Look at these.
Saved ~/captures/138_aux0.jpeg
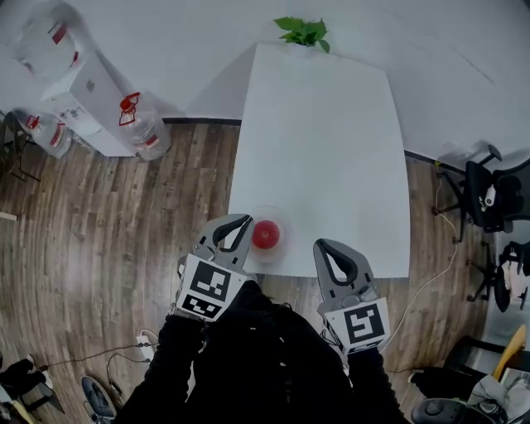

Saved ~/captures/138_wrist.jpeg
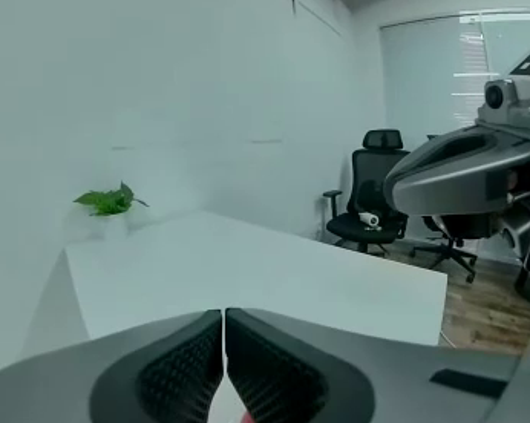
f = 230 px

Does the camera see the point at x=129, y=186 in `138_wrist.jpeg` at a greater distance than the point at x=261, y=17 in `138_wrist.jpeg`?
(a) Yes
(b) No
b
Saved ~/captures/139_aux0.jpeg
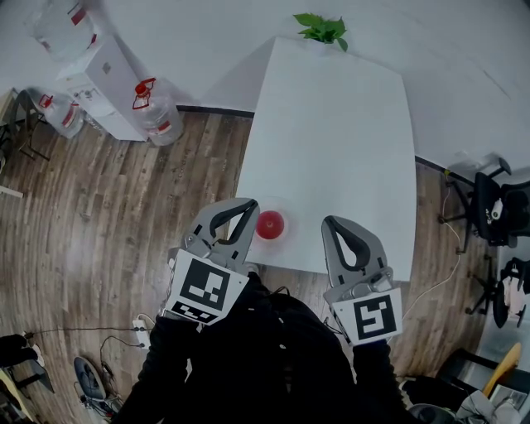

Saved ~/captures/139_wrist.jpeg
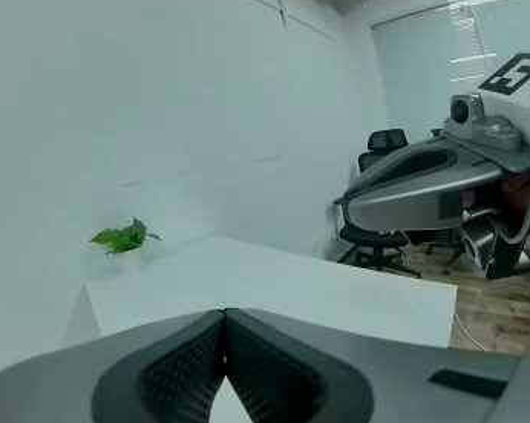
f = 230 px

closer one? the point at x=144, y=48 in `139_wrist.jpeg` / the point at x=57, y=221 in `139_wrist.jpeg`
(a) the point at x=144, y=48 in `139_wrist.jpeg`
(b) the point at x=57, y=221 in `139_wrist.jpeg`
b
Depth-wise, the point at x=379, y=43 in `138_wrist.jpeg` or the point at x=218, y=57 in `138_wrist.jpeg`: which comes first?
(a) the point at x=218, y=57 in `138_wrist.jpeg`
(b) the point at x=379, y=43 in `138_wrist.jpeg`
a
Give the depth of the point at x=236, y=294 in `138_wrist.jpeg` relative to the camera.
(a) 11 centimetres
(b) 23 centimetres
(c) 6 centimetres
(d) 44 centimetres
d
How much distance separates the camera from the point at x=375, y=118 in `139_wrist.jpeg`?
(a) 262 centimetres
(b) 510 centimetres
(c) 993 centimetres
a
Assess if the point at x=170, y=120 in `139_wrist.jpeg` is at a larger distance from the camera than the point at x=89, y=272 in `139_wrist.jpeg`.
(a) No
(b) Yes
b
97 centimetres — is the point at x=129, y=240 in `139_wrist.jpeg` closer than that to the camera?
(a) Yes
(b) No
a
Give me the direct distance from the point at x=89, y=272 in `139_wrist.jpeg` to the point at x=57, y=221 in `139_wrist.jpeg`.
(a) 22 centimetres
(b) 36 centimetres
a
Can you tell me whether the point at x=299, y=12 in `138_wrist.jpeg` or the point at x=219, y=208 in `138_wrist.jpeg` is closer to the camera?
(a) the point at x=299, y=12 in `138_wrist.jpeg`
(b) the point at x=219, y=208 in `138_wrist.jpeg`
b
